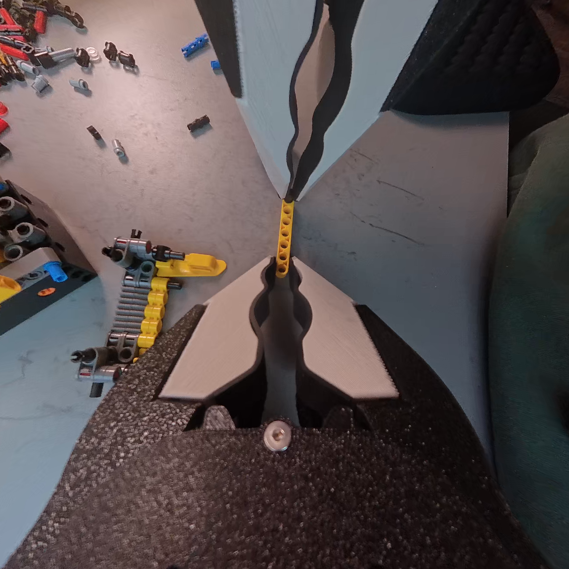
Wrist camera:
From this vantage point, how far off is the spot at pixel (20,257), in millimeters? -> About 106 millimeters
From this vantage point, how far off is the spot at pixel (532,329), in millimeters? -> About 130 millimeters
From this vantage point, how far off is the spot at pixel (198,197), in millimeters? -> About 159 millimeters
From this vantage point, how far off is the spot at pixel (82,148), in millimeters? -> About 156 millimeters
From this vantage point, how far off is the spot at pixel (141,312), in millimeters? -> About 132 millimeters
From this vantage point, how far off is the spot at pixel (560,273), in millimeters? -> About 125 millimeters
